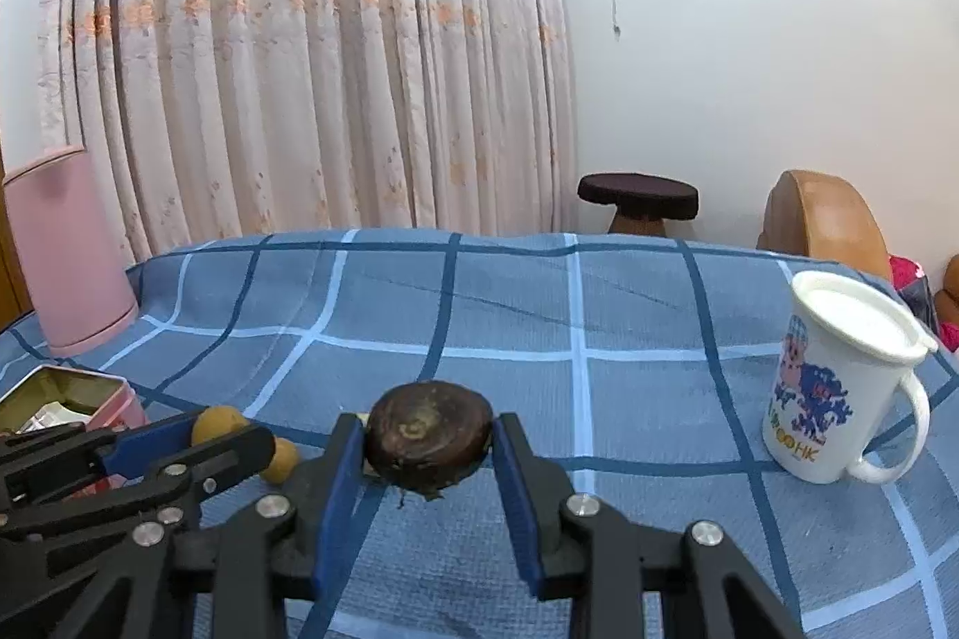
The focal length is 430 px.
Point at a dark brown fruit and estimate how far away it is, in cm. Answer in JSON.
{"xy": [427, 437], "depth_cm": 11.3}
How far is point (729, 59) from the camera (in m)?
1.46
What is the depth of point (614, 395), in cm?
24.4
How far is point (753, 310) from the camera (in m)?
0.26
